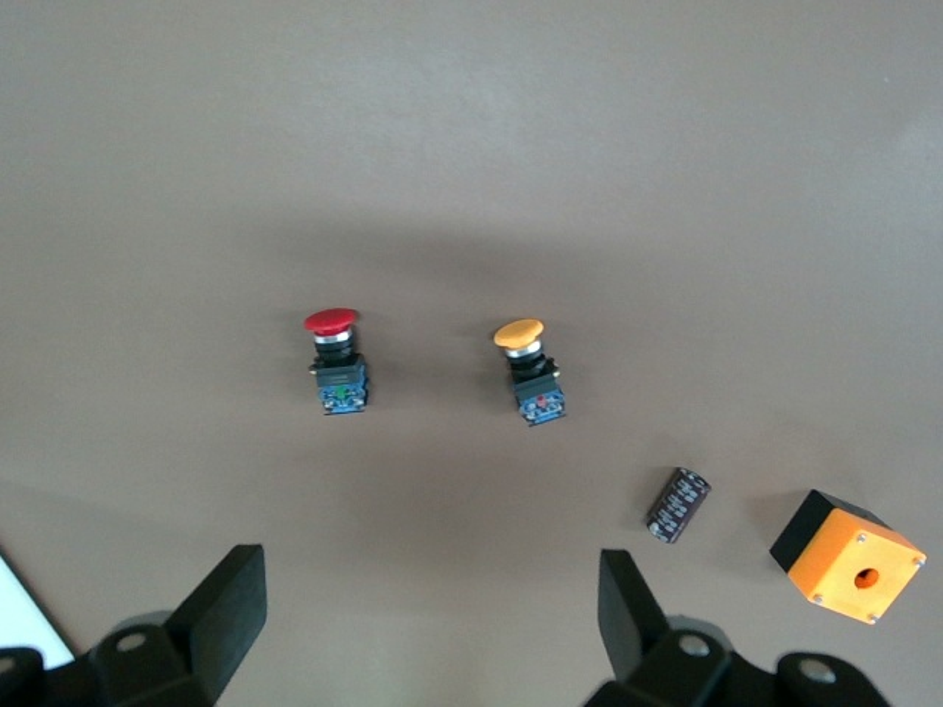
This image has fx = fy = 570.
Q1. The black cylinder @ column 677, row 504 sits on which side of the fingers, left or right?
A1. right

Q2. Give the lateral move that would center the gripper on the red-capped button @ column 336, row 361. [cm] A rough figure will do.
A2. left: 9

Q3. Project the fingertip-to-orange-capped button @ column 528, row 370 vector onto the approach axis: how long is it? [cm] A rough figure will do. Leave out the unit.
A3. 28

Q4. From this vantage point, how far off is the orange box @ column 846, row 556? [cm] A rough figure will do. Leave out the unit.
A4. 46

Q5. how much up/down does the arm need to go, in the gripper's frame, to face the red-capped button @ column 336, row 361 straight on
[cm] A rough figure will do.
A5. up: 2

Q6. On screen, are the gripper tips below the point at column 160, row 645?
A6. no

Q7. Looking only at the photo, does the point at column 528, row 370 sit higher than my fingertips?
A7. yes

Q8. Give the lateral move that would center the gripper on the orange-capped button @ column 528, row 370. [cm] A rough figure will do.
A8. right: 5

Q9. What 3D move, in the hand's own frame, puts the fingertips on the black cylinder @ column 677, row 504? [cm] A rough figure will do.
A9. right: 19, then down: 11, then forward: 31

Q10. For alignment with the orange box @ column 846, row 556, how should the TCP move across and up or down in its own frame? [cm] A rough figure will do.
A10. right: 32, then down: 14

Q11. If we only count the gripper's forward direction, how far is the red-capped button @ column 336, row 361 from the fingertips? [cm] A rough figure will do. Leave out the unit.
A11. 28

